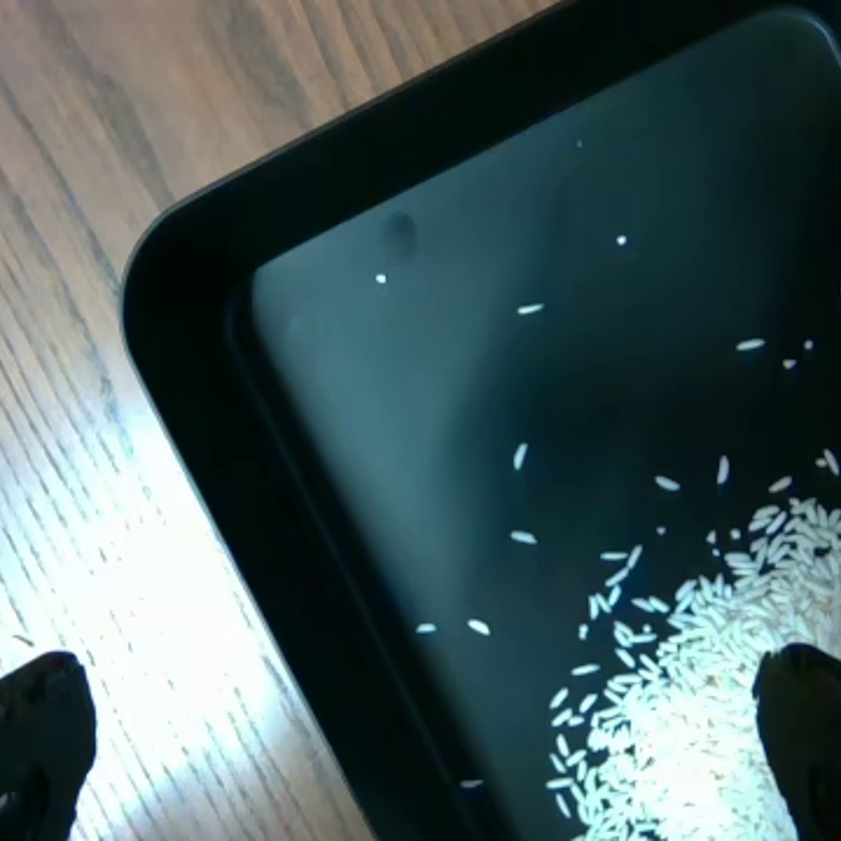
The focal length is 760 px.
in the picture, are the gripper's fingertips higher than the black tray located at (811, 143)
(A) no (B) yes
A

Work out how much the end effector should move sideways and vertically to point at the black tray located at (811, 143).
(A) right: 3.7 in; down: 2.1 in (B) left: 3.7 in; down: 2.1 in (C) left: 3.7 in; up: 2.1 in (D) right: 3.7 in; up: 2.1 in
D

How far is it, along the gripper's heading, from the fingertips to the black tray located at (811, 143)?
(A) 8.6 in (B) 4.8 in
B

